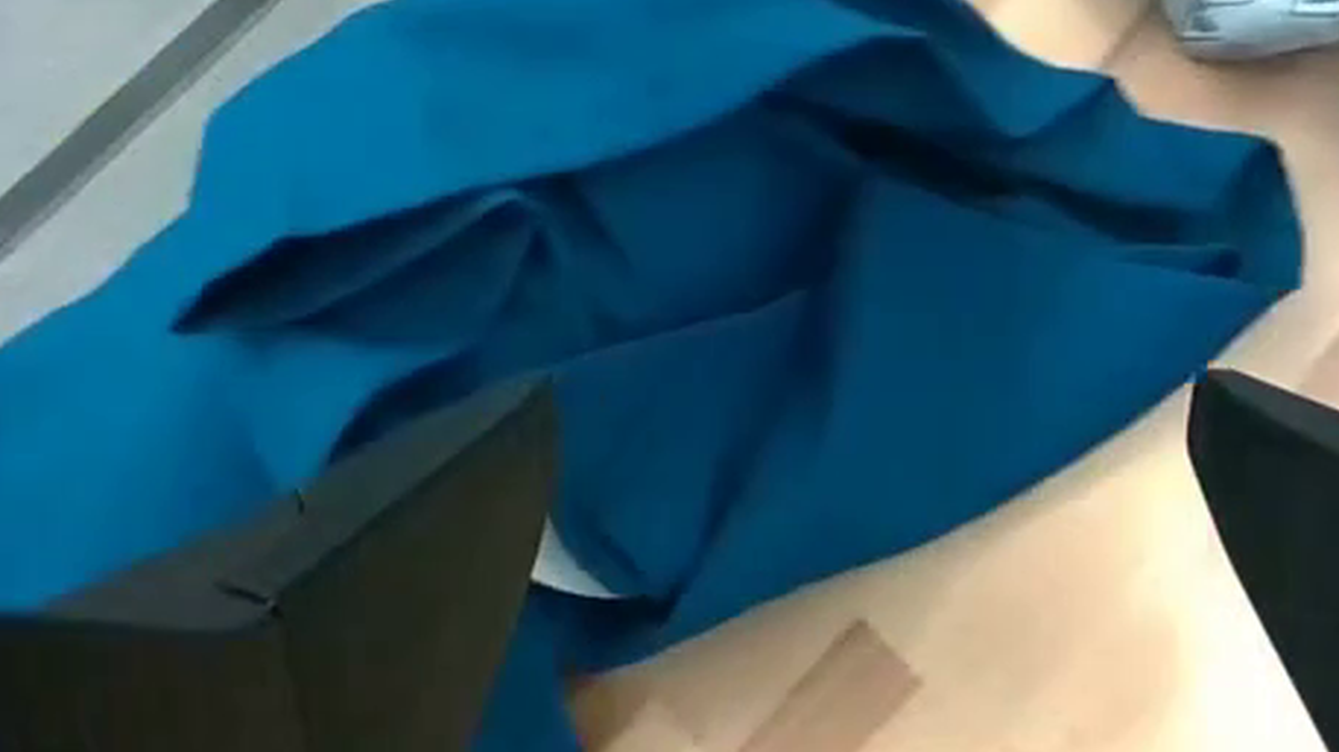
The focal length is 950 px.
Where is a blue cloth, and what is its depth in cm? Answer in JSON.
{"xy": [729, 203], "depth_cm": 23.0}
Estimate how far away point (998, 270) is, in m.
0.25
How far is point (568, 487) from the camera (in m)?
0.22
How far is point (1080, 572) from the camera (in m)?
0.24
